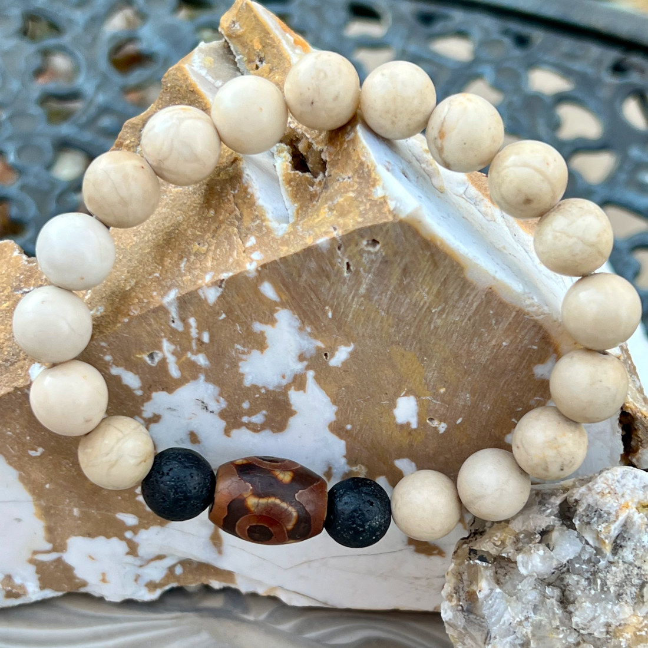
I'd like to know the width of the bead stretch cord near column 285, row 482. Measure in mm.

The bead stretch cord near column 285, row 482: about 77 mm.

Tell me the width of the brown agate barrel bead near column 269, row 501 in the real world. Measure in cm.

My estimate is 1.1 cm.

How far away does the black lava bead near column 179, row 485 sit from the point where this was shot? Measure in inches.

Its depth is about 5.1 in.

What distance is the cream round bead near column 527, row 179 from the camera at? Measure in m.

0.119 m or so.

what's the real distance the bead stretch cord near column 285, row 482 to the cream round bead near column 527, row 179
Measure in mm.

It's about 49 mm.

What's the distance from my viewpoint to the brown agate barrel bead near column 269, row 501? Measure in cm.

Approximately 12.9 cm.

